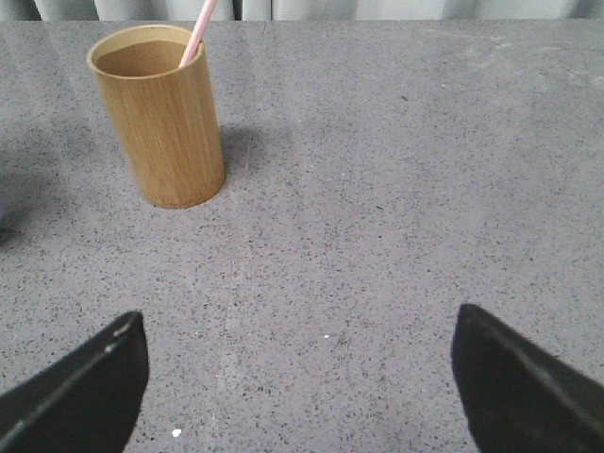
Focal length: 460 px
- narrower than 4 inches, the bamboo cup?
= yep
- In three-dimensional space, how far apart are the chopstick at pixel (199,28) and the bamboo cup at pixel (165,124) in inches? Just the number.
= 2.8
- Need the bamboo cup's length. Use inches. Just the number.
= 5.7
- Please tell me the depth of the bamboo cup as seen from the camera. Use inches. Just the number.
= 13.4
